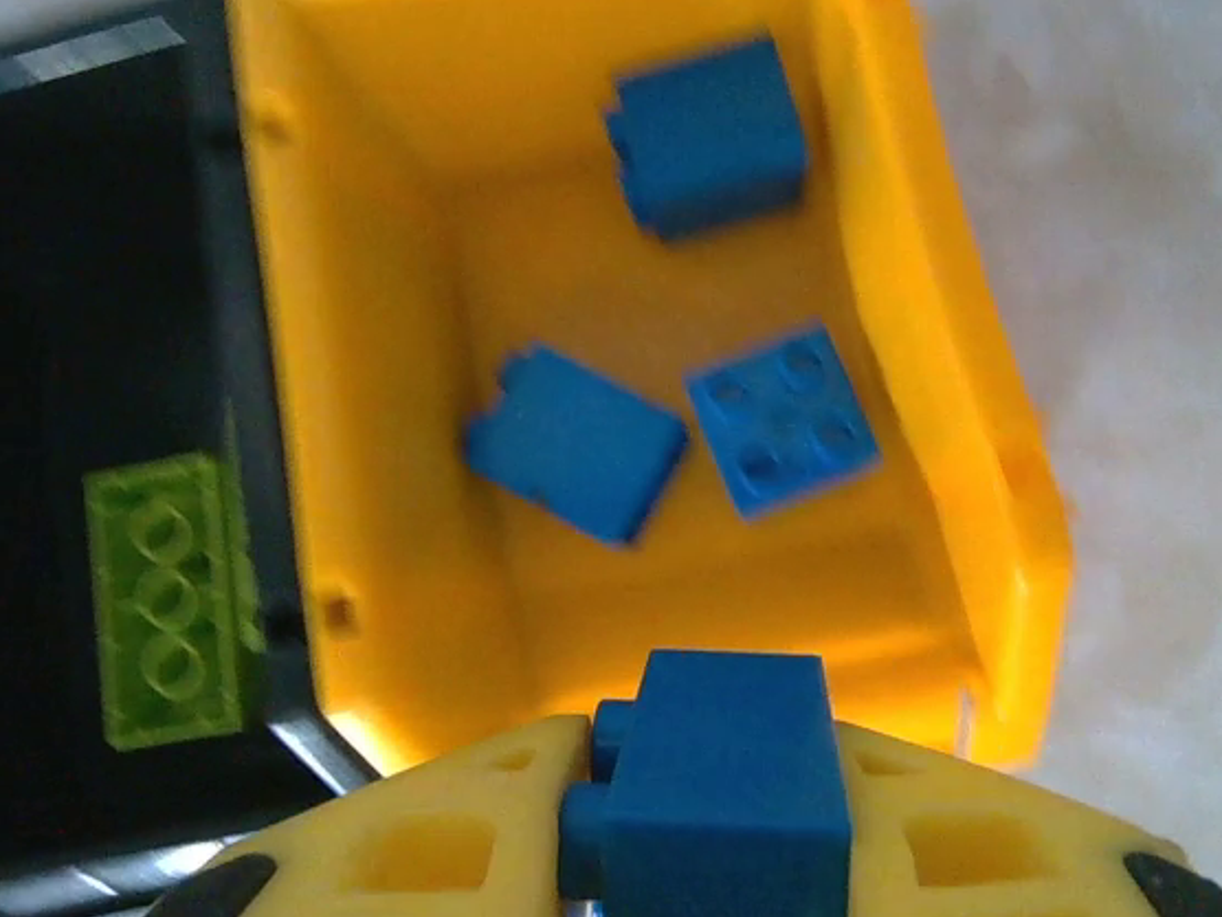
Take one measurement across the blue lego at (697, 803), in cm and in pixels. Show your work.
Actual size: about 2.4 cm
Opposite edges: (565, 803), (847, 803)
Size in the image = 847 - 565 = 282 px
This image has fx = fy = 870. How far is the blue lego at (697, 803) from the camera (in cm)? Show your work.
Distance = focal length * actual size / size in the image = 870 * 2.4 / 282 = 7.4 cm
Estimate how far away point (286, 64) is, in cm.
15.8
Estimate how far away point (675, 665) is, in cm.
9.3
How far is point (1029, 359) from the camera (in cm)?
21.4
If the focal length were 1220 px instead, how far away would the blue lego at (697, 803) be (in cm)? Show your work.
Distance = focal length * actual size / size in the image = 1220 * 2.4 / 282 = 10.4 cm
